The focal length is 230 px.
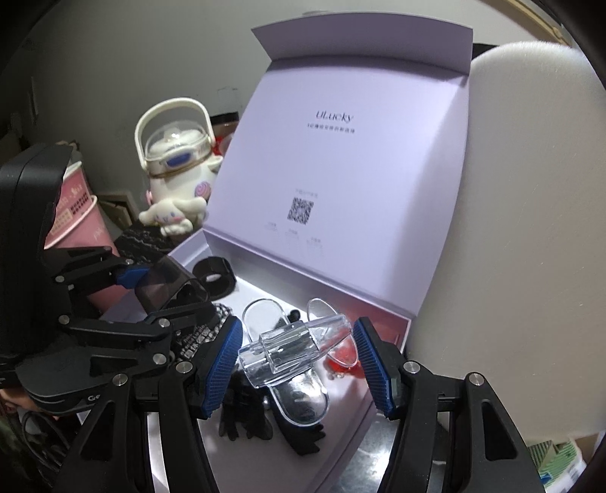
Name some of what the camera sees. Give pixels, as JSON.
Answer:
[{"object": "white rounded foam panel", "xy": [531, 228]}, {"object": "clear oval clip", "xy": [280, 364]}, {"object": "clear plastic hair clip", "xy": [294, 348]}]

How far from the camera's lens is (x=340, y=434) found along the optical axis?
137 millimetres

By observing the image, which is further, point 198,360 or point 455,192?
point 455,192

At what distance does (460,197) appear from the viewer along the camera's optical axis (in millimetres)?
131

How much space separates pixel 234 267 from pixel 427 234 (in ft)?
0.623

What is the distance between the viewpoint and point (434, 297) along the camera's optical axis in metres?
0.142

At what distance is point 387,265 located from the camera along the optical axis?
155 millimetres

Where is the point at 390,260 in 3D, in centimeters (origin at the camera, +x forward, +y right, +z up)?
(15.4, 6.4, -0.1)

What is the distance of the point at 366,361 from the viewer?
0.092m

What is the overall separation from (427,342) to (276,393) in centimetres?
11.6

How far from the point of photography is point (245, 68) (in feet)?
1.076

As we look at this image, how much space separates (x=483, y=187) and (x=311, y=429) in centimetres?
19.8

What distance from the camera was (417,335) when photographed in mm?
160

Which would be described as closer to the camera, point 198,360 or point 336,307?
point 198,360

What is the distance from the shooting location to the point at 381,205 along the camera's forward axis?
6.20 inches

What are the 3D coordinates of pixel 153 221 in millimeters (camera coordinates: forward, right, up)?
(233, -170, 43)

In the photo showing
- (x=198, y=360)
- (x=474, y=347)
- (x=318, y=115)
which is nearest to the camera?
(x=198, y=360)

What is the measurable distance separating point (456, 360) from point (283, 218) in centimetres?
17.3
